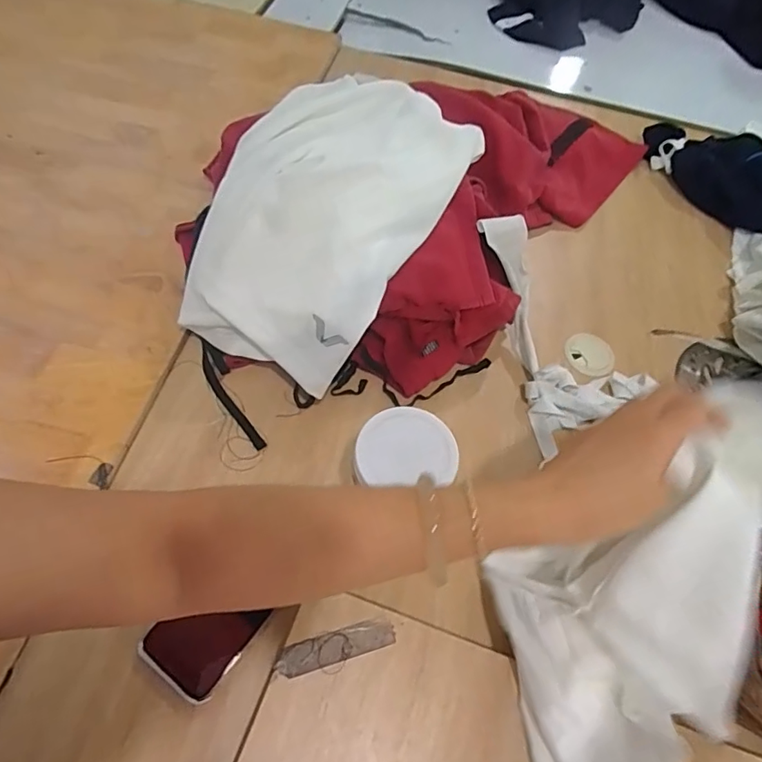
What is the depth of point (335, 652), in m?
0.438
